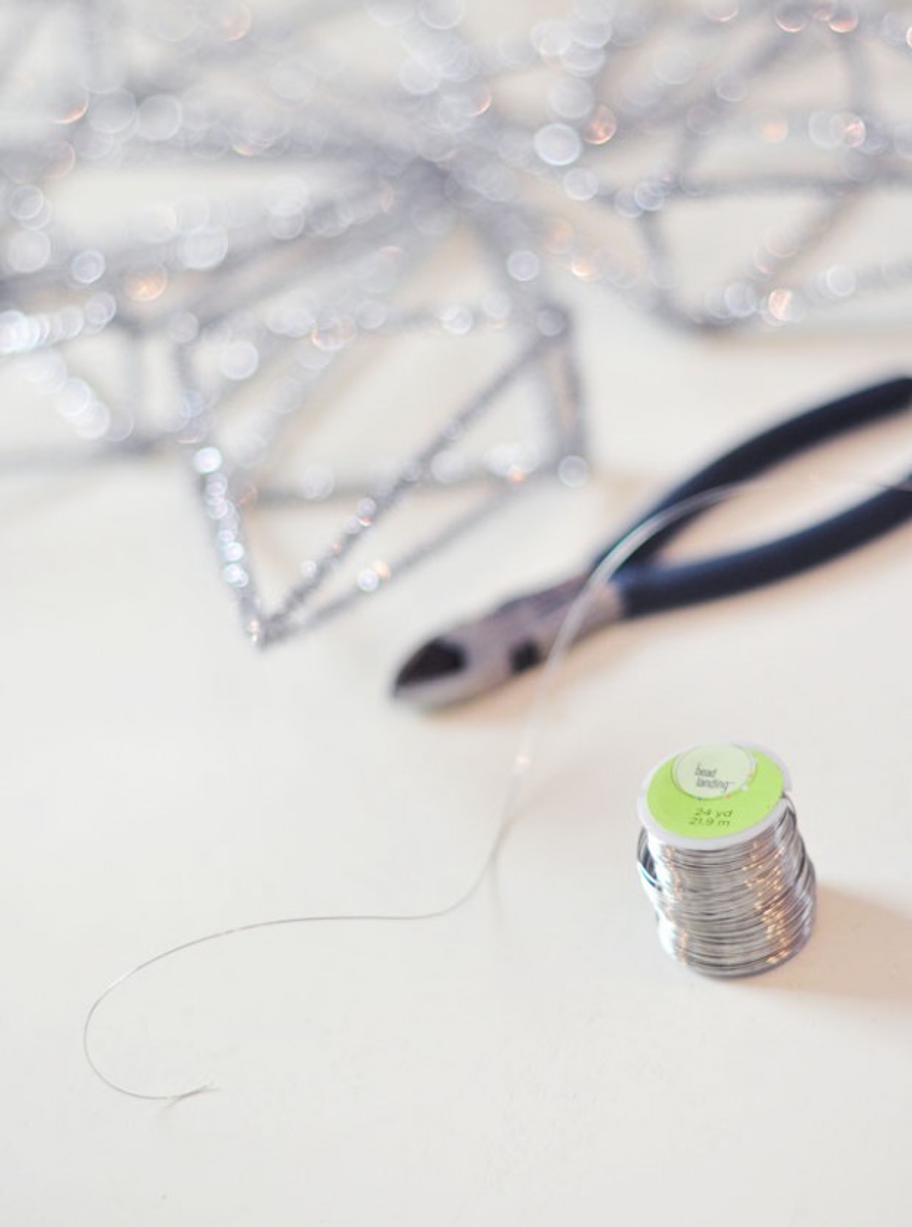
Operator: Estimate the actual length of the green circular label at (714, 792). [meters] Round it.
Robot: 0.02 metres
Operator: how wide is the spool of silver wire at (725, 861), more than 0.01 metres? Yes or no?
Robot: Yes
Operator: Whats the length of the spool of silver wire at (725, 861)
[meters] Round it.
Robot: 0.03 metres
